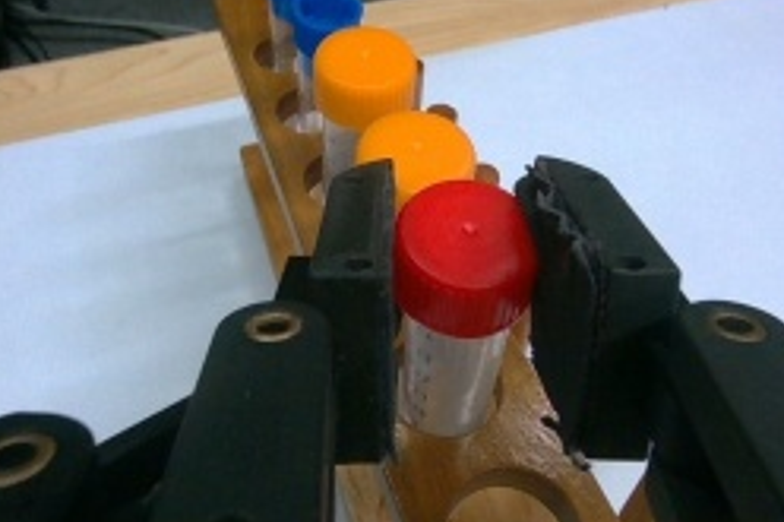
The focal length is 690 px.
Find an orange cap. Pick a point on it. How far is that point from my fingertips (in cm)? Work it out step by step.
Where the fingertips would meet: at (456, 242), depth ≈ 11.4 cm
Orange cap: at (361, 55), depth ≈ 13.9 cm
Forward = object depth − fingertip depth = 13.9 − 11.4 = 2.5 cm
Right of the fingertips ≈ -1.7 cm
Down from the fingertips ≈ -3.6 cm
Straight-line distance = √(forward² + right² + down²) = √(2.5² + (-1.7)² + (-3.6)²) = 4.7 cm
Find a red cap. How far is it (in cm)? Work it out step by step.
Position in the image: (466, 261)
Edge pixels: (466, 181), (466, 336)
Apparent size = 336 − 181 = 155 px
Actual size ≈ 2.0 cm
Depth = focal length × actual size / apparent size = 690 × 2.0 / 155 = 8.9 cm
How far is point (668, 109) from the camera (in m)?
0.336
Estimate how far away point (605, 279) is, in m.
0.072
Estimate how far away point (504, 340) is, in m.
0.094
